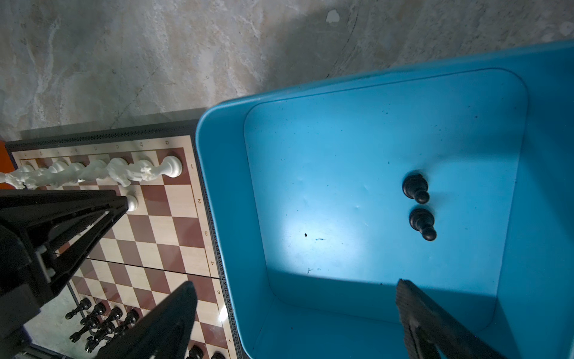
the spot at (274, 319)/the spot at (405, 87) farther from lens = The spot at (274, 319).
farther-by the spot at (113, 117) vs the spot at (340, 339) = 37mm.
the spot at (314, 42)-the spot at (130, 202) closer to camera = The spot at (314, 42).
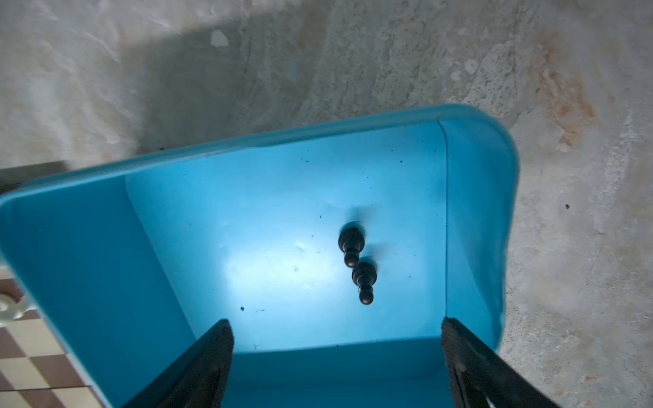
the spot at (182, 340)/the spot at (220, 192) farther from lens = The spot at (182, 340).
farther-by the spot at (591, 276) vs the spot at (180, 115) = 23mm.
